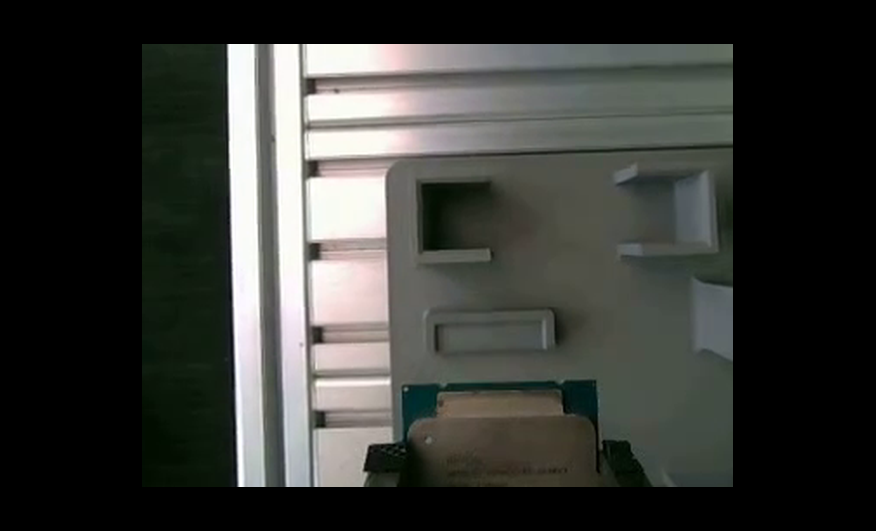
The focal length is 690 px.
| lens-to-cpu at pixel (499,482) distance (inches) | 6.2 |
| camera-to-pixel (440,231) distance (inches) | 12.7 |
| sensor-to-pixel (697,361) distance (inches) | 12.6 |
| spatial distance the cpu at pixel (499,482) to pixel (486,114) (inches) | 8.2 |
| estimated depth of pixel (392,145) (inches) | 12.9 |
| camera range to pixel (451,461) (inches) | 6.2 |
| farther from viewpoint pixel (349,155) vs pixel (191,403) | pixel (191,403) |
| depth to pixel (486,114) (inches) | 12.8 |
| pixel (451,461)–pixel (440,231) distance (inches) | 6.9 |
